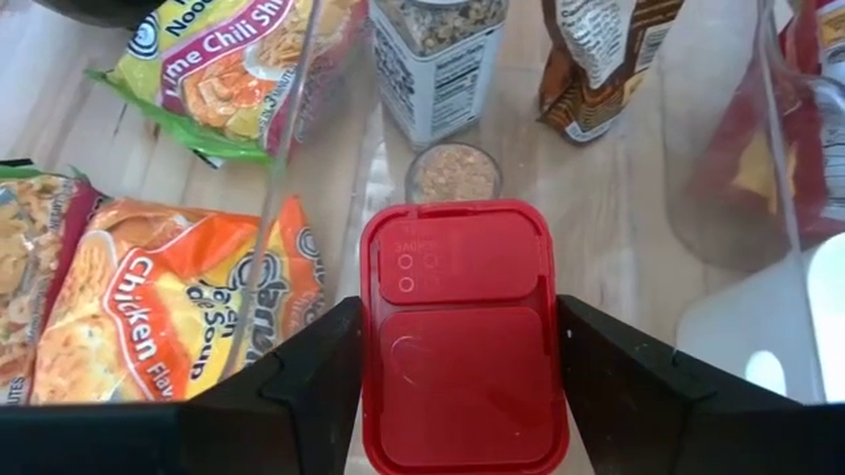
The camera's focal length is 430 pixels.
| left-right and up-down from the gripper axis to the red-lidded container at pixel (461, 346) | Left by 2mm, down by 0mm |
